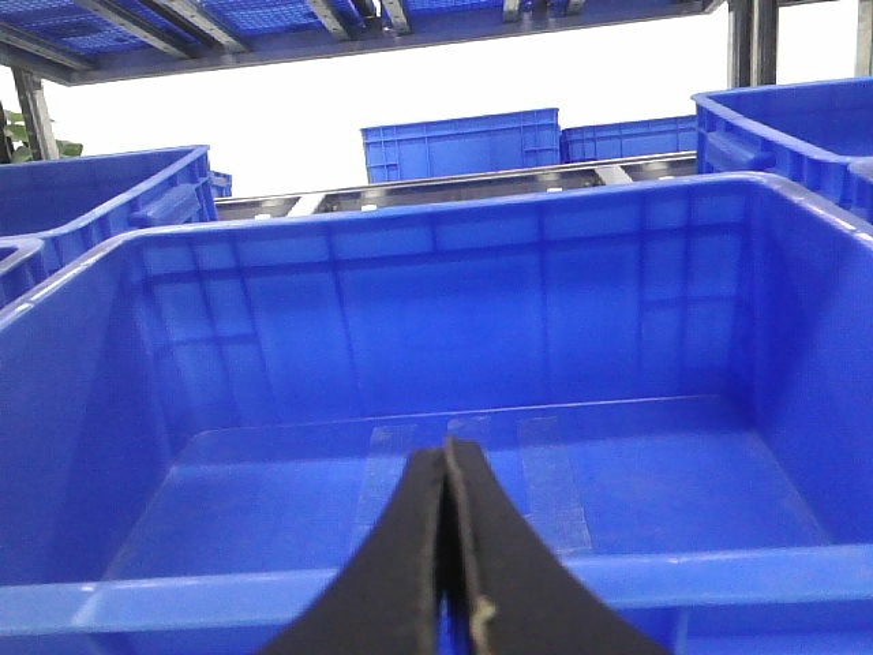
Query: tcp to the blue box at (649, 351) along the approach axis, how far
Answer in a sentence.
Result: To be level with the blue box at (649, 351), the gripper must still advance 0.333 m.
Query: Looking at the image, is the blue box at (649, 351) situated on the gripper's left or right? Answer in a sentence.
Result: Aligning the TCP with the blue box at (649, 351) requires a shift to the right.
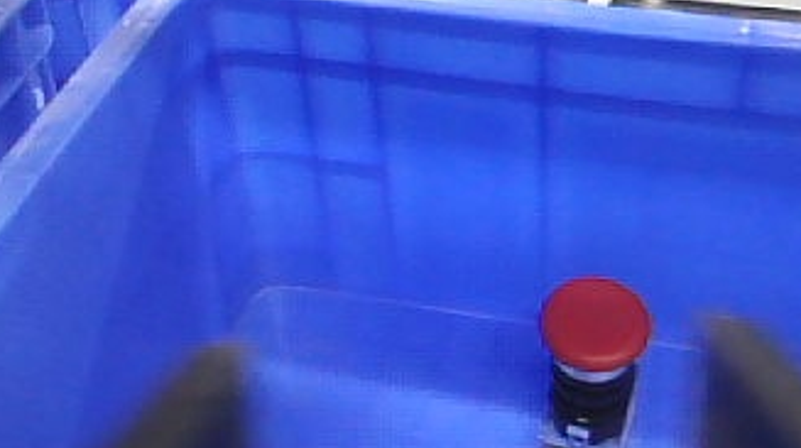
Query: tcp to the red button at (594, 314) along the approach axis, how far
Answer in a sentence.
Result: To be level with the red button at (594, 314), the gripper must still advance 0.272 m.
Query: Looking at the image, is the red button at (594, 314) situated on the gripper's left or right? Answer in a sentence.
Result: Aligning the TCP with the red button at (594, 314) requires a shift to the right.
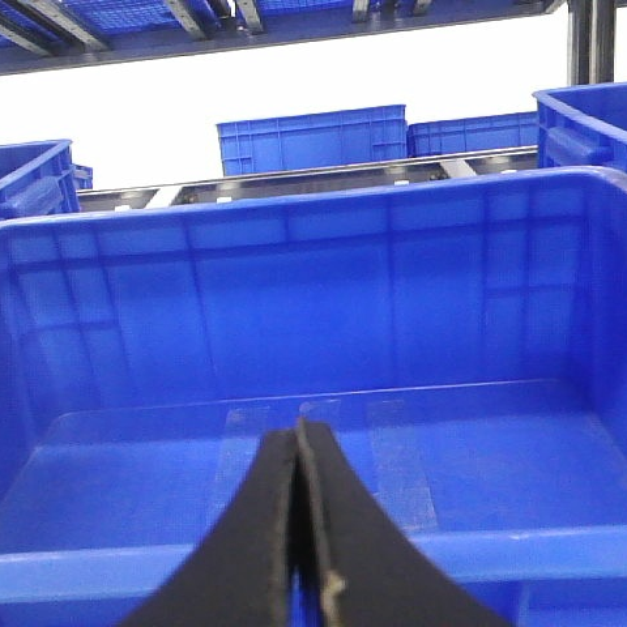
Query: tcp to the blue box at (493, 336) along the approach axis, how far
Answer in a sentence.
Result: To be level with the blue box at (493, 336), the gripper must still advance 0.334 m.
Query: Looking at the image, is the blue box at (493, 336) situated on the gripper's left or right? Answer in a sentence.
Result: Aligning the TCP with the blue box at (493, 336) requires a shift to the right.
